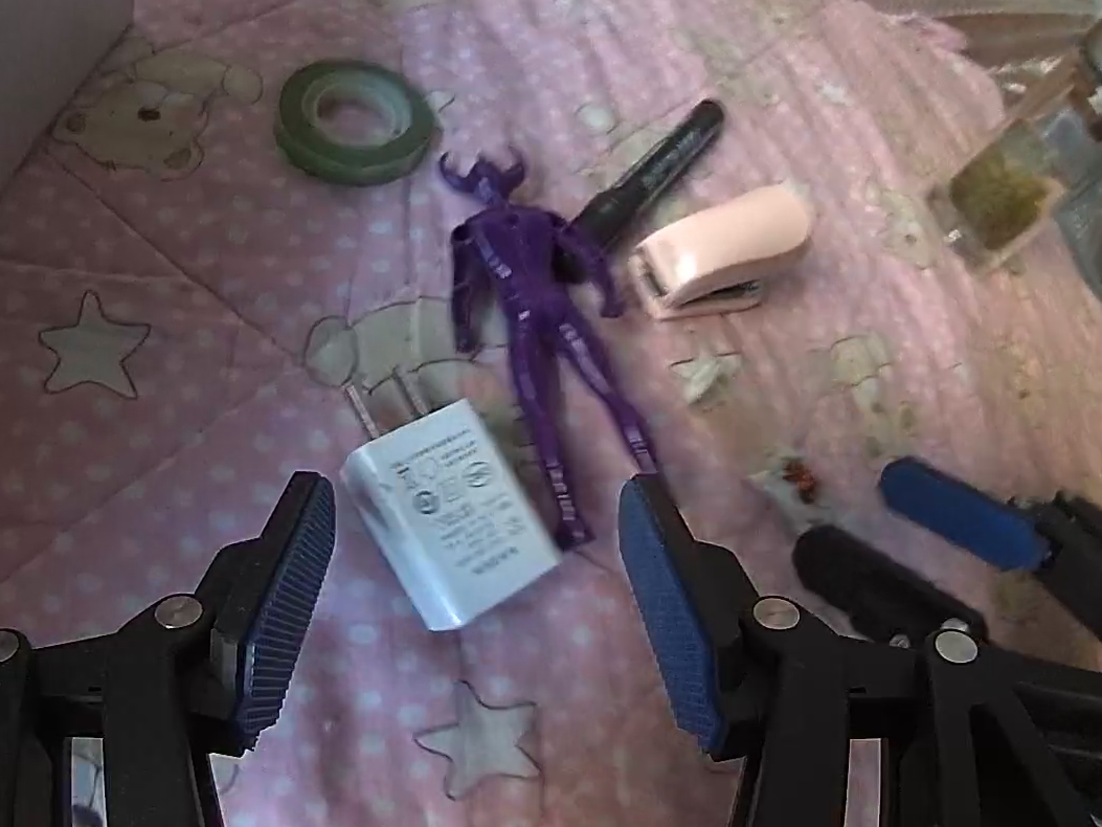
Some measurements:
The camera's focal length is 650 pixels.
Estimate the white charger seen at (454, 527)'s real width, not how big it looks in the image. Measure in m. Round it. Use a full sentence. The span of the white charger seen at (454, 527) from edge to edge is 0.03 m.
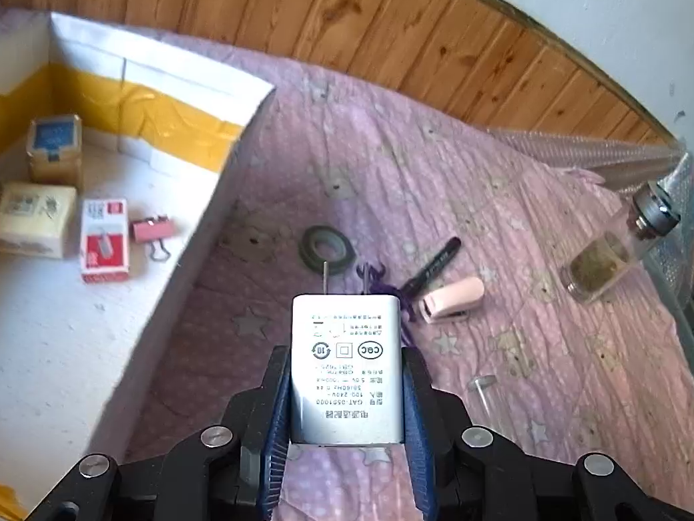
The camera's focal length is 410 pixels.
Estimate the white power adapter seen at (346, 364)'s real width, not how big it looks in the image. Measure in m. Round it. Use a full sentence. The span of the white power adapter seen at (346, 364) from edge to edge is 0.03 m.
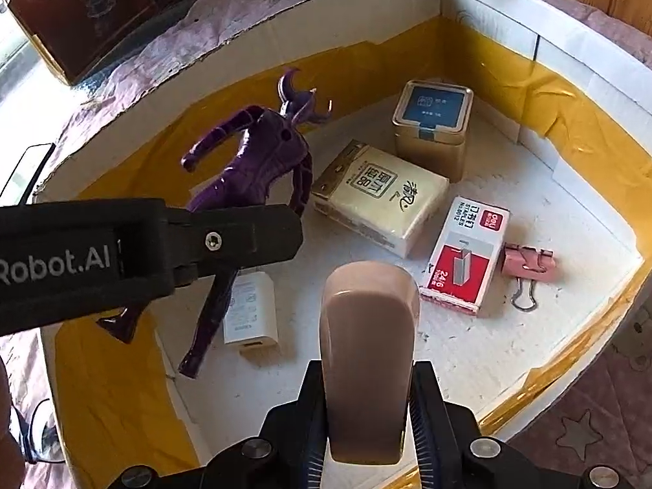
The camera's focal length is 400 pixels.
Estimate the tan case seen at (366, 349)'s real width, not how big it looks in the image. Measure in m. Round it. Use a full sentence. The span of the tan case seen at (366, 349) from edge to edge is 0.02 m.
